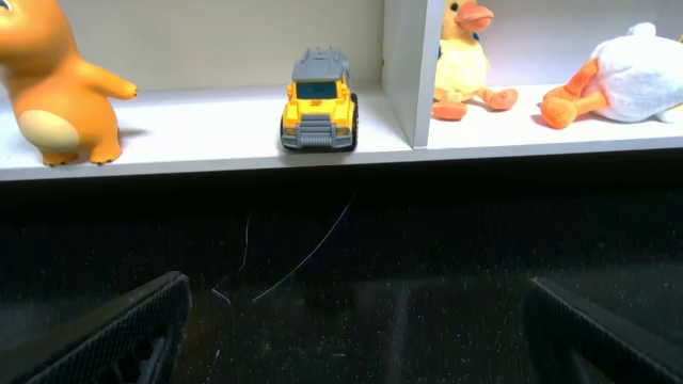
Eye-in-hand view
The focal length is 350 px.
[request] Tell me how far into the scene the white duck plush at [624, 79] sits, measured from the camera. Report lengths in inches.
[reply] approximately 12 in
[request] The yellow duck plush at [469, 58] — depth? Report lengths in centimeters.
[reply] approximately 34 cm
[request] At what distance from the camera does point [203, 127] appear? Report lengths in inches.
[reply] approximately 14 in
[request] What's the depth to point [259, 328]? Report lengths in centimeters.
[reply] approximately 27 cm
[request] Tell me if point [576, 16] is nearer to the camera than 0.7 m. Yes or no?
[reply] yes
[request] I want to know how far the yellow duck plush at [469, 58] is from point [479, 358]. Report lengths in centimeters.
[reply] approximately 27 cm
